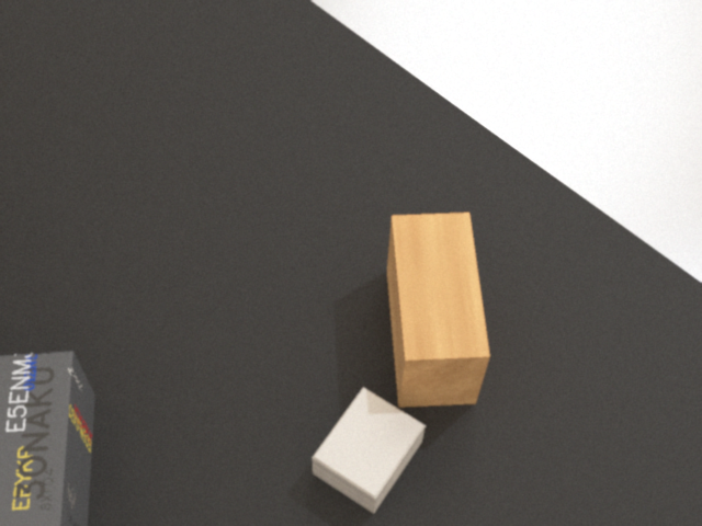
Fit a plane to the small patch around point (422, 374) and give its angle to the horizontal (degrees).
90°
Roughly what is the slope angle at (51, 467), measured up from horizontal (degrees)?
0°
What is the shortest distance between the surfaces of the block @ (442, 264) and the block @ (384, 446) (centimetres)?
0.6 centimeters
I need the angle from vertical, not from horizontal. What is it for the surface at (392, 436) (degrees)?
90°
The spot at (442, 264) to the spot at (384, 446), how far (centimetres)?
5.4 centimeters
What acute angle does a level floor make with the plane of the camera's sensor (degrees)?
31°
